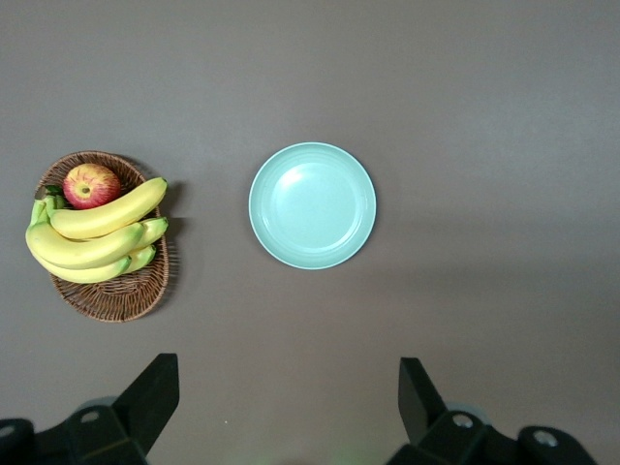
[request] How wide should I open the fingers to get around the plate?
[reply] About 200mm
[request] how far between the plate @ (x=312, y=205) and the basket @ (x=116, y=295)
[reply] About 367mm
